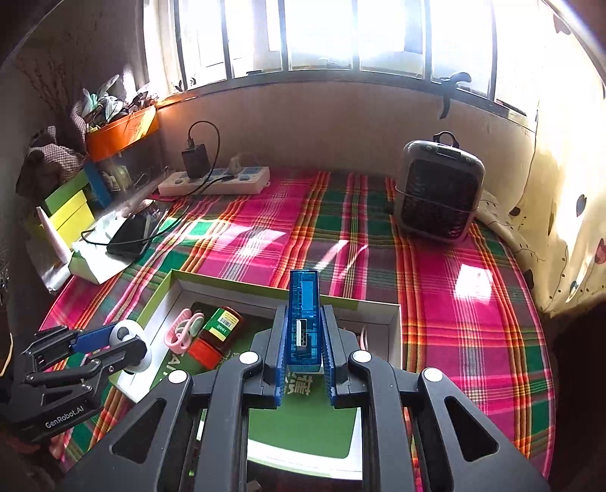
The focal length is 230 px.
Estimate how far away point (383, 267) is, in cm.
26.8
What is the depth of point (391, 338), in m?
0.190
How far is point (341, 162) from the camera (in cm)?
45.5
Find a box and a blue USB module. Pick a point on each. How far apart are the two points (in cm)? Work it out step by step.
Box: at (306, 436), depth ~ 14.1 cm
Blue USB module: at (303, 357), depth ~ 9.8 cm
Offset across the image ~ 9.6 cm
Depth offset = 14.1 - 9.8 = 4.3 cm
Total distance = sqrt(offset across the image**2 + depth offset**2) = sqrt(9.6**2 + 4.3**2) = 10.5 cm
